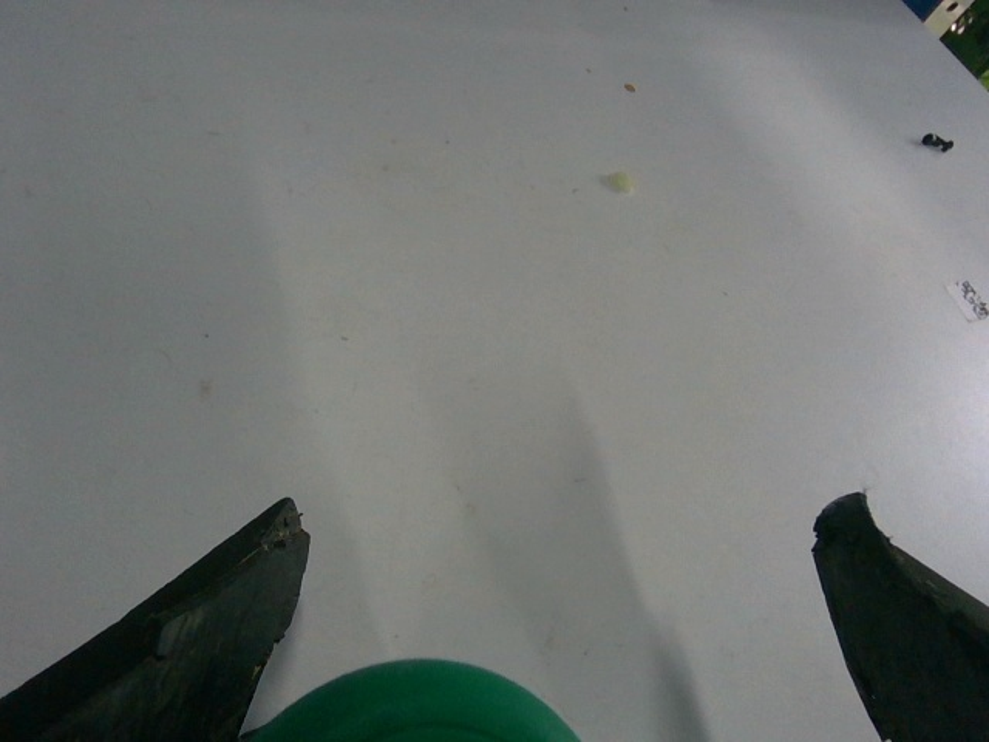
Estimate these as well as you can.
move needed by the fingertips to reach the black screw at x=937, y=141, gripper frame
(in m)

right by 0.201 / up by 0.020 / forward by 0.246

